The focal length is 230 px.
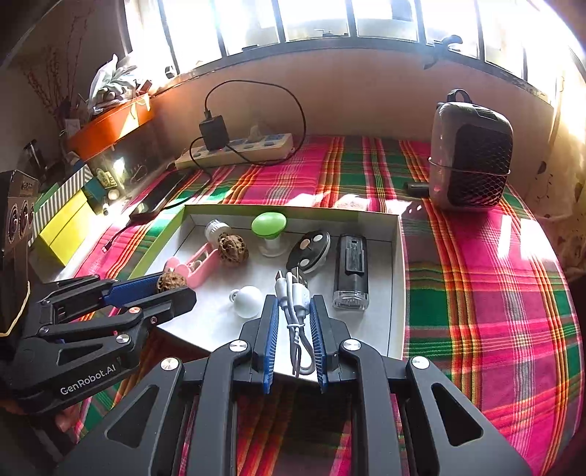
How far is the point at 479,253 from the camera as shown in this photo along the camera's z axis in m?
0.177

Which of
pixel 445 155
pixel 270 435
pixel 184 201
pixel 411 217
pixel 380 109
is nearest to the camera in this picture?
pixel 270 435

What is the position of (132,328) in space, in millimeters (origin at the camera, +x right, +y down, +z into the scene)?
(-82, 43, 90)

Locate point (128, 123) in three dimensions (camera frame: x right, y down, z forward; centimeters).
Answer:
(-37.4, -28.0, 35.7)

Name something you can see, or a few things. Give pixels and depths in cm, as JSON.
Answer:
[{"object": "plaid cloth", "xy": [476, 275], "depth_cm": 16.2}, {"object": "box", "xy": [293, 212], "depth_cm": 21.6}, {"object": "heater", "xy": [470, 154], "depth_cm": 16.3}]

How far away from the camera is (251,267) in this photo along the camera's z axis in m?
0.213

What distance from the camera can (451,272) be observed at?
171 mm

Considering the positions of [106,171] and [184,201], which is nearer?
[184,201]

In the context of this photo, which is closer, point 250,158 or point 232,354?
point 232,354

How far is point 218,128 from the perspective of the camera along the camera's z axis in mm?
387

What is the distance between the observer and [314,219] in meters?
0.214

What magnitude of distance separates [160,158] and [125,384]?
57.6 cm

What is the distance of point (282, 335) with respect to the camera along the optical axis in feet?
0.532

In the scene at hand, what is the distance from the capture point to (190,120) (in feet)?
1.525

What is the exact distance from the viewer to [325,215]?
0.206 metres

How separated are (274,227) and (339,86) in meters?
0.349

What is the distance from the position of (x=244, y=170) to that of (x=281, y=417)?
357 millimetres
